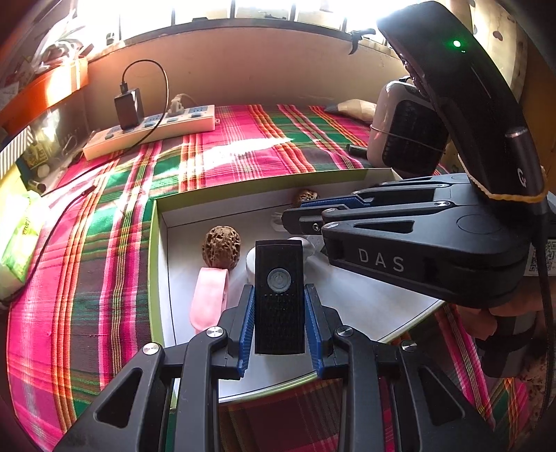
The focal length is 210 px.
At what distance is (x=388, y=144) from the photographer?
22.8cm

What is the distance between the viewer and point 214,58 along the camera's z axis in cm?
34.6

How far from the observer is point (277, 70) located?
40.1 centimetres

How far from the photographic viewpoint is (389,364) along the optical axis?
62 millimetres

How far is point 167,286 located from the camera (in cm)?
13.6

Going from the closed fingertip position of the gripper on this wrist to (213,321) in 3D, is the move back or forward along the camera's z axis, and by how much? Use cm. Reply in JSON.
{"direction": "back", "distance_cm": 2.5}

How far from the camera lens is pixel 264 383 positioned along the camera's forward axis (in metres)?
0.107

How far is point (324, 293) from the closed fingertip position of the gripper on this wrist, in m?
0.040

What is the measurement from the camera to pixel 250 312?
0.315ft

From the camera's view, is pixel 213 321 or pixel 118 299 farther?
pixel 118 299

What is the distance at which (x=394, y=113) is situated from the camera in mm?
197

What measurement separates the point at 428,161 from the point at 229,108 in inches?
15.00

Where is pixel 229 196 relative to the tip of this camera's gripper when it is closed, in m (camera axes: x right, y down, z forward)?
(-0.039, -0.068, 0.040)

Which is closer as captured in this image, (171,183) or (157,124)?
(171,183)

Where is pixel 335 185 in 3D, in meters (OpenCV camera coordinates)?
(0.057, -0.050, 0.201)

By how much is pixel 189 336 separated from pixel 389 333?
0.459ft

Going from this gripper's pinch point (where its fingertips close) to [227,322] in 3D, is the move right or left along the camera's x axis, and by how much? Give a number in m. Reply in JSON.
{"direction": "left", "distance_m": 0.022}

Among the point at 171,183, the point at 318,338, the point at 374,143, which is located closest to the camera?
the point at 318,338

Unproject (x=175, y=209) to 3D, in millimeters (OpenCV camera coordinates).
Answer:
(-84, -22, 160)

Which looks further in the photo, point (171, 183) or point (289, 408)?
point (171, 183)

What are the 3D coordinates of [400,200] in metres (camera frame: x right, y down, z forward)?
(0.077, -0.023, 0.118)

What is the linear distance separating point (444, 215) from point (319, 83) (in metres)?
0.542

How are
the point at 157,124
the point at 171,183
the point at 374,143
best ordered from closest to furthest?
the point at 171,183 < the point at 374,143 < the point at 157,124

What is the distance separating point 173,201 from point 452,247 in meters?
0.174

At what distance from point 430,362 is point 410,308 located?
0.352 ft

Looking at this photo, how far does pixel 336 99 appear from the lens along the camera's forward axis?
47.9 cm

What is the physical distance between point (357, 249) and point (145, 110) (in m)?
0.556
